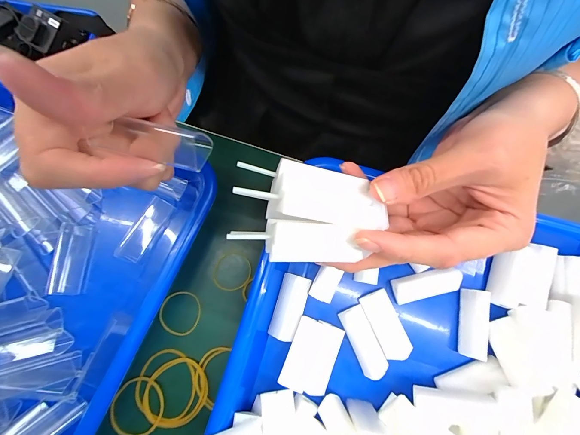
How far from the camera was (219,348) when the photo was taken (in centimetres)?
21.6

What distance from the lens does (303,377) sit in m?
0.192

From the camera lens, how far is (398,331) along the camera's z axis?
0.661 ft

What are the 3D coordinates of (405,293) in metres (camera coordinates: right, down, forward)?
(0.083, 0.055, 0.204)

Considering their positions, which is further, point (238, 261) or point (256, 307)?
point (238, 261)

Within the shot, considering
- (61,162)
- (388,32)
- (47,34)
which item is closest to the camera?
(61,162)

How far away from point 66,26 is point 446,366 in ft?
2.549

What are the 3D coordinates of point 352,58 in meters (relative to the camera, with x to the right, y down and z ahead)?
(0.036, -0.093, 0.166)

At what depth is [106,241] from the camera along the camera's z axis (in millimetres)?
230

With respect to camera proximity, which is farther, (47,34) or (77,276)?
(47,34)

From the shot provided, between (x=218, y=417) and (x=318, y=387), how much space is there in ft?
0.217

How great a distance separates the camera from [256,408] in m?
0.196

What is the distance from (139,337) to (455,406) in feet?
0.690

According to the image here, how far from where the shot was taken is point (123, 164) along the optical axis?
12.3cm

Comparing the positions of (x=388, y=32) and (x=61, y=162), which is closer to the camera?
(x=61, y=162)

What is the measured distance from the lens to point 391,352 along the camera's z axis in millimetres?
198

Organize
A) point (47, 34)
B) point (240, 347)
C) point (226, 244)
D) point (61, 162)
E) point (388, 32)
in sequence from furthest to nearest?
point (47, 34)
point (226, 244)
point (240, 347)
point (388, 32)
point (61, 162)

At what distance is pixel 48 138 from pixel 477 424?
27.1 centimetres

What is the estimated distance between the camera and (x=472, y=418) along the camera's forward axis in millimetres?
176

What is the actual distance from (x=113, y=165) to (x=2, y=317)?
0.178 m

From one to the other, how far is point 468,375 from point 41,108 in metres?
0.265

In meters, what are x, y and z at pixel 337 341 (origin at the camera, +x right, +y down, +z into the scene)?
(0.034, 0.089, 0.204)

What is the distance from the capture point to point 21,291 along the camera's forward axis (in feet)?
0.677
